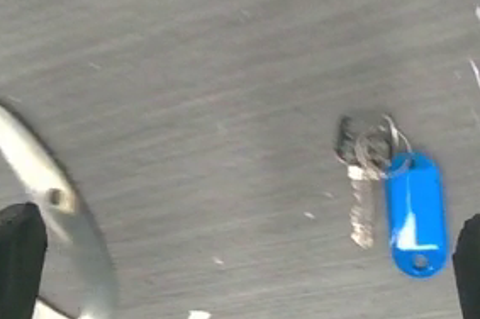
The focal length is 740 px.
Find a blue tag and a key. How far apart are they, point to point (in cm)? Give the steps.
Blue tag: pixel (411, 184), depth ≈ 28.2 cm
Key: pixel (367, 131), depth ≈ 29.1 cm
Difference across the image ≈ 2.6 cm
Depth difference = 29.1 − 28.2 = 0.9 cm
Total distance = √(difference across the image² + depth difference²) = √(2.6² + 0.9²) = 2.8 cm
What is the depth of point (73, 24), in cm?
32.8
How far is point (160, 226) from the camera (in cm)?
31.9
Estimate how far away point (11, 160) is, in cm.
33.9
